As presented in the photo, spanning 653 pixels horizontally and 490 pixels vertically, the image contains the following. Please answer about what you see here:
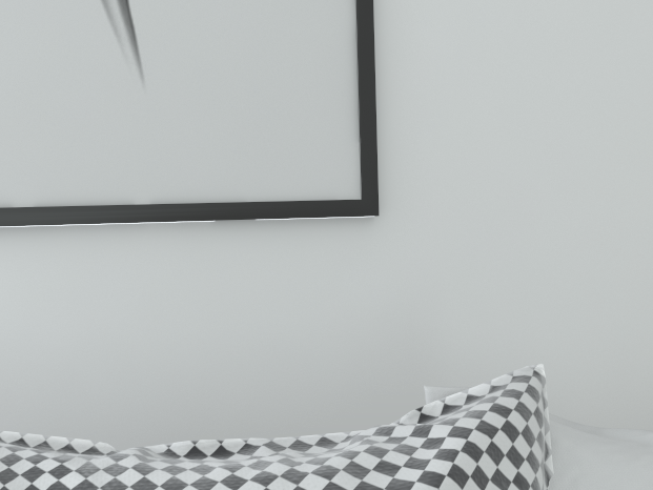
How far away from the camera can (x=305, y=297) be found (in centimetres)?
109

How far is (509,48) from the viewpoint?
116cm

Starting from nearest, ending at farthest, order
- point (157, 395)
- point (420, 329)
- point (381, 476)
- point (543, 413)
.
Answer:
point (381, 476) < point (543, 413) < point (157, 395) < point (420, 329)

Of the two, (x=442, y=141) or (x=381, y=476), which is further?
(x=442, y=141)

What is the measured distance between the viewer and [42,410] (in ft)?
3.29

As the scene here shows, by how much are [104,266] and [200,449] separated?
1.16 ft

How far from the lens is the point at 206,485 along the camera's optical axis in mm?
637

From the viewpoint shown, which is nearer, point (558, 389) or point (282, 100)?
point (282, 100)

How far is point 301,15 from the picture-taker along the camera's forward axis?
3.53 ft

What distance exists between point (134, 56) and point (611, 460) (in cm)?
64

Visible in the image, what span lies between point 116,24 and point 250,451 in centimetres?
52

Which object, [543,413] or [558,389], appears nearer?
[543,413]

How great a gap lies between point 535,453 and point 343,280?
43 centimetres

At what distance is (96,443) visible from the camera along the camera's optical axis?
72cm

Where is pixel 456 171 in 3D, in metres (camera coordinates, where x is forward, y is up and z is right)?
(1.14, 0.09, 0.16)

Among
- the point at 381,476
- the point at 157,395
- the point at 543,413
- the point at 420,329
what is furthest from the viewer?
the point at 420,329

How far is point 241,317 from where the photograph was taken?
1.07m

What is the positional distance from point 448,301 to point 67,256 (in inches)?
17.9

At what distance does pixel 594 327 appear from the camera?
120 cm

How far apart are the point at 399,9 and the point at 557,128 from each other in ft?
0.82

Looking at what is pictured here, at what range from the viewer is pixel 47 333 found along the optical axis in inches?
39.5

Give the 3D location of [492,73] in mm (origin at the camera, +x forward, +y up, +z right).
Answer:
(1155, 208, 201)

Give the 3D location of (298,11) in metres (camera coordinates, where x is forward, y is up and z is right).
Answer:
(1.08, 0.26, -0.03)
